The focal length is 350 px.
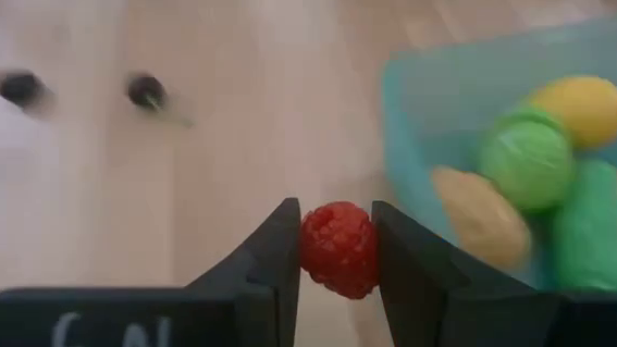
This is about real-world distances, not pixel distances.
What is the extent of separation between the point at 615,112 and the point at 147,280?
0.893 feet

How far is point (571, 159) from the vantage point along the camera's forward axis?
0.175 metres

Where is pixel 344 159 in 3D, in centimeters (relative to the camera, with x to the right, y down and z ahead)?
(2.3, -0.9, 22.8)

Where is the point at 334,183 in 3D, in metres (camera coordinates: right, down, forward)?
(0.016, 0.006, 0.220)

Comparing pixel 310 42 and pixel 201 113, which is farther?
pixel 310 42

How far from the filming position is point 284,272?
0.068m

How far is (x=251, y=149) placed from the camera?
23.5cm

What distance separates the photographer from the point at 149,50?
0.287 metres

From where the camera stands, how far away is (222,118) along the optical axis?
249mm

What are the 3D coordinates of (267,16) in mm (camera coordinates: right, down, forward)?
(-36, -137, 302)

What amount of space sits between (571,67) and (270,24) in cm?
21.8

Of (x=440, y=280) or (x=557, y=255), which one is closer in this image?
(x=440, y=280)

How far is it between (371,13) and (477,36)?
8.7 cm

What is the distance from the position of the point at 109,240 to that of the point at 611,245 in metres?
0.261

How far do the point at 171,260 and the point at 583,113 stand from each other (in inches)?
9.56

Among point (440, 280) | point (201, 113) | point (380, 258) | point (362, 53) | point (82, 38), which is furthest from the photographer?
point (82, 38)

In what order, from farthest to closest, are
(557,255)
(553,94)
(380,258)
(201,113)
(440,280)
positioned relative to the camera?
1. (201,113)
2. (553,94)
3. (557,255)
4. (380,258)
5. (440,280)

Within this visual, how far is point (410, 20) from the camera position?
29.0 cm

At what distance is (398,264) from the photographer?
82mm

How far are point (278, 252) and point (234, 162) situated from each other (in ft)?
0.544

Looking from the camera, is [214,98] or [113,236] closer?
[113,236]

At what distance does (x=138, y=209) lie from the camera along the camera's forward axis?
0.217m

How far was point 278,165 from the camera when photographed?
22.8 centimetres
